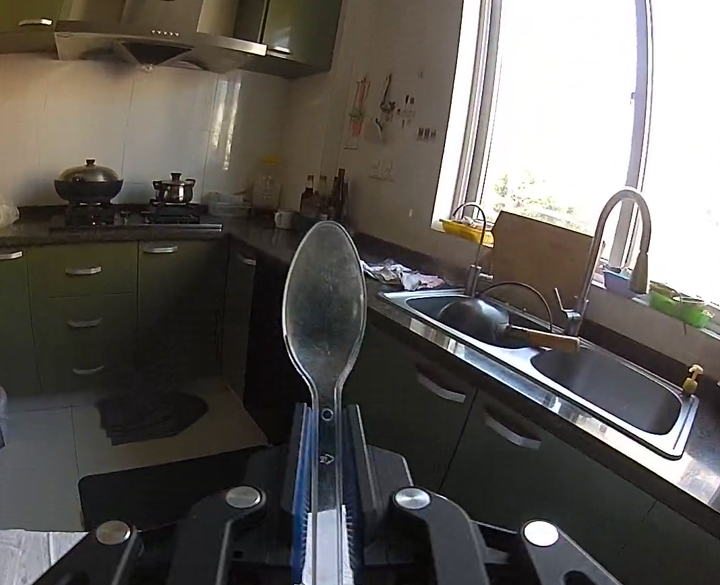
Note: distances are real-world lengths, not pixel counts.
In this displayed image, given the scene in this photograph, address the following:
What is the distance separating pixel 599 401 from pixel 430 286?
61.1cm

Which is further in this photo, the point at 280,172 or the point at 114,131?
the point at 280,172

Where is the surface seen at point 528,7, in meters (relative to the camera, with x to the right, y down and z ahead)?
(0.678, -1.109, 1.233)

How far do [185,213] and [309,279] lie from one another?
5.920ft

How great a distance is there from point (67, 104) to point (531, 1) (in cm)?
210.0

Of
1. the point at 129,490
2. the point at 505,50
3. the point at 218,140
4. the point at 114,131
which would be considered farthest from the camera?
the point at 218,140

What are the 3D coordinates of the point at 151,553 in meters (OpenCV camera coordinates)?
(-0.039, 0.049, 0.060)

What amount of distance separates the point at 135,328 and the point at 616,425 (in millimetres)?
1707

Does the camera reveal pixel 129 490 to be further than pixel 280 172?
No

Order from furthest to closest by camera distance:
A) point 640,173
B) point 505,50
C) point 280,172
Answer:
point 280,172 → point 505,50 → point 640,173

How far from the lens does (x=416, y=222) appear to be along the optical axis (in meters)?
1.645

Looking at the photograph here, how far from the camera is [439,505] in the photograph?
7.4 centimetres

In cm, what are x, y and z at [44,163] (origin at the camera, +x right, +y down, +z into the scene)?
(-150.0, -65.8, 150.6)

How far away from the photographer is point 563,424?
600 millimetres

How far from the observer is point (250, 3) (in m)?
1.695

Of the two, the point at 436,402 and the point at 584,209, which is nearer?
the point at 436,402

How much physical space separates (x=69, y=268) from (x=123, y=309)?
295 millimetres

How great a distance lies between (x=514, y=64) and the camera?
4.391 ft

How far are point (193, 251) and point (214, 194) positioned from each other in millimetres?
616

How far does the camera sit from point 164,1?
1.366 meters

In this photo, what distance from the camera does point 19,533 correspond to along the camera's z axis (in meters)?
0.272

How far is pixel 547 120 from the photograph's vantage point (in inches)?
50.11

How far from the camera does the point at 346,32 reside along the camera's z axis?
181.3 centimetres
